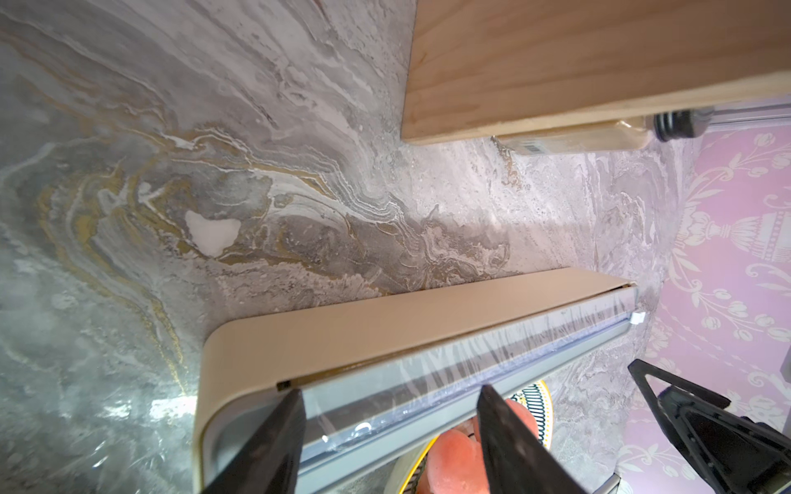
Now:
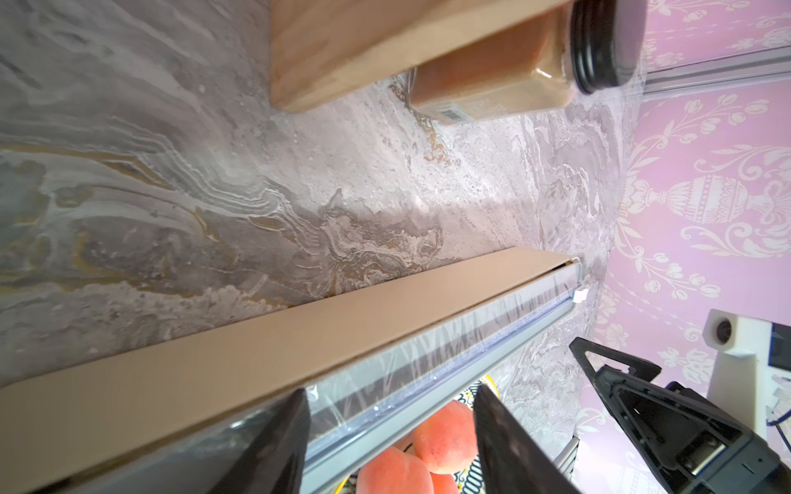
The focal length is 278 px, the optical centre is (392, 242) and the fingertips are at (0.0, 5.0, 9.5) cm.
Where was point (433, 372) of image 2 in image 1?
[505, 363]
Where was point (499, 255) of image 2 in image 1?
[558, 272]
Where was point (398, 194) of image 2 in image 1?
[478, 211]
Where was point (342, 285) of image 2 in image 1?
[430, 283]
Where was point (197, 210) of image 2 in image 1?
[346, 215]
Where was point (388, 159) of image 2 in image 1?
[474, 182]
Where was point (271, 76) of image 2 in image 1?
[404, 118]
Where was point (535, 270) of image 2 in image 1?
[595, 289]
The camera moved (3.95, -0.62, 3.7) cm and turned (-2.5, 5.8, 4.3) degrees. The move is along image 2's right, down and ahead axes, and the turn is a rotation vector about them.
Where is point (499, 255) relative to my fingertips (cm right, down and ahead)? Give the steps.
Same point in image 1: (558, 272)
Lens distortion: small
Without the rotation = (558, 272) rotated by (2.5, -5.8, -4.3) degrees = (523, 248)
Parallax in x = 523 - 499 = 24 px
Pixels from centre = 523 - 392 = 131 px
Depth = (focal length * move right - pixels from centre * move ahead) / parallax = (278 * 3.95 - 131 * 3.7) / 24 = (1098.1 - 484.7) / 24 = 613.4 / 24 = 25.6 cm
Right of the camera = (x - centre x) * depth / focal length = (499 - 392) * 25.6 / 278 = 9.9 cm
Down from the camera = (y - centre y) * depth / focal length = (255 - 242) * 25.6 / 278 = 1.2 cm
Offset = (right, down, depth) - fingertips = (9.9, 1.2, 25.6) - (0.0, 5.0, 9.5) = (9.9, -3.8, 16.1) cm
Between the fingers? no
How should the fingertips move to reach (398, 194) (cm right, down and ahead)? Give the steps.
Same point in image 1: (478, 211)
Lens distortion: small
Without the rotation = (478, 211) rotated by (2.5, -5.8, -4.3) degrees = (446, 194)
Parallax in x = 446 - 398 = 48 px
Pixels from centre = 446 - 392 = 54 px
Depth = (focal length * move right - pixels from centre * move ahead) / parallax = (278 * 3.95 - 54 * 3.7) / 48 = (1098.1 - 199.8) / 48 = 898.3 / 48 = 18.7 cm
Right of the camera = (x - centre x) * depth / focal length = (398 - 392) * 18.7 / 278 = 0.4 cm
Down from the camera = (y - centre y) * depth / focal length = (194 - 242) * 18.7 / 278 = -3.2 cm
Offset = (right, down, depth) - fingertips = (0.4, -3.2, 18.7) - (0.0, 5.0, 9.5) = (0.4, -8.2, 9.2) cm
Between the fingers? no
